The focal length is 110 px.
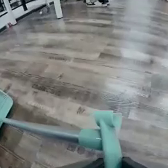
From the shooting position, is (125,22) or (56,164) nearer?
(56,164)

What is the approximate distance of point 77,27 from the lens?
1.048 m

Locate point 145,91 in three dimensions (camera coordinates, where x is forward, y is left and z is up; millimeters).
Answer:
(472, -290, -28)

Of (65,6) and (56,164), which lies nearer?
(56,164)

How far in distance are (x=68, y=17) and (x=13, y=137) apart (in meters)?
1.400

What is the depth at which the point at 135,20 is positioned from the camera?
1099 mm

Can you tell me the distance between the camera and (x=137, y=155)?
0.305 m

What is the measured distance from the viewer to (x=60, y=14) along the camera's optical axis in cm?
132.9

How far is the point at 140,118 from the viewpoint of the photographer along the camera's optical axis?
0.390 meters

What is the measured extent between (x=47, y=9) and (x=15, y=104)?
1.849 metres

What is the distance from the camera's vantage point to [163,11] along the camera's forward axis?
4.750 ft

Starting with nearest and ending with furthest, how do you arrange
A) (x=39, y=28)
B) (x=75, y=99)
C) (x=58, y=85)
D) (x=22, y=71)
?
(x=75, y=99) → (x=58, y=85) → (x=22, y=71) → (x=39, y=28)

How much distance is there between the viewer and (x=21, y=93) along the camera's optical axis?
23.63 inches

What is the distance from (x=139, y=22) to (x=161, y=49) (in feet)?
1.736

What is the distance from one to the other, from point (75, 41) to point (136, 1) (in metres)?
2.042

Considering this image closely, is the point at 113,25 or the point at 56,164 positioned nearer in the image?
the point at 56,164

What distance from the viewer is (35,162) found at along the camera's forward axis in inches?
14.17

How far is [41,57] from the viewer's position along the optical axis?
2.611ft

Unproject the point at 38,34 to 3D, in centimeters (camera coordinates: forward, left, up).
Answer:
(110.2, 47.0, 49.6)

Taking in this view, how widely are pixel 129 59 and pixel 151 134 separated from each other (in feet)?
1.516

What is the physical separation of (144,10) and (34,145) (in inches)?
79.49

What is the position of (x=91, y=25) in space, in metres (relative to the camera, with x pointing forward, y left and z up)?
(1.057, -0.050, 0.581)

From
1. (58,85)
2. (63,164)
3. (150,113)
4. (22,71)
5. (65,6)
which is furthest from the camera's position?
(65,6)
